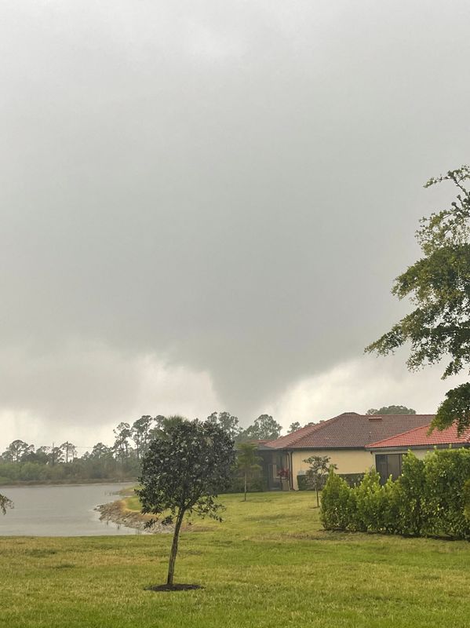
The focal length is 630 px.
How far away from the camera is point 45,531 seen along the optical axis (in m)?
40.4

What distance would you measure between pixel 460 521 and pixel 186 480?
13.8 meters

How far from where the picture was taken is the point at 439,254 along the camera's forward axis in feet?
53.1

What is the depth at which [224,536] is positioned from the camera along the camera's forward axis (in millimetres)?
29953

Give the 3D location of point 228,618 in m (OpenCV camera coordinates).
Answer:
(-0.11, 5.57, 11.57)

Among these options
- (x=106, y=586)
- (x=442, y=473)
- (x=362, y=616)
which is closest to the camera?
(x=362, y=616)

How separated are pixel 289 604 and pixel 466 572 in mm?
7346

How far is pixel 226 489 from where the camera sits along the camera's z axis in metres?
17.2

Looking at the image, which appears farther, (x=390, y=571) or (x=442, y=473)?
(x=442, y=473)

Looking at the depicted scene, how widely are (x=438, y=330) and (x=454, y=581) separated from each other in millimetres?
6348

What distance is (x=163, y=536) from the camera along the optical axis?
31.4 meters

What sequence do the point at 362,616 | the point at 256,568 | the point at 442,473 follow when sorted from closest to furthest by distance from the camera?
the point at 362,616 → the point at 256,568 → the point at 442,473

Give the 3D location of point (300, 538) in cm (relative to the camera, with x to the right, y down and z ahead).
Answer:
(291, 989, 2794)

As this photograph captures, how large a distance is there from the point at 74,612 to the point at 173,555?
3.81 m

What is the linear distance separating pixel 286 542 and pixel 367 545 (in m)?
3.55

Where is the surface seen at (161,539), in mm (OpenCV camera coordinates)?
(-3428, 10484, 29422)

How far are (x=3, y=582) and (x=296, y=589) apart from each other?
26.1ft

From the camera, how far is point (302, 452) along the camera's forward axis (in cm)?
6028

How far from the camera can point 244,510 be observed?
44688 mm

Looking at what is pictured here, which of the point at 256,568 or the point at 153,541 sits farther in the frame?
the point at 153,541

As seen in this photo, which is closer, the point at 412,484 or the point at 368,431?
the point at 412,484

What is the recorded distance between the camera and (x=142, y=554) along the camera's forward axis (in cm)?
2336

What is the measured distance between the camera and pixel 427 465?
2602 centimetres
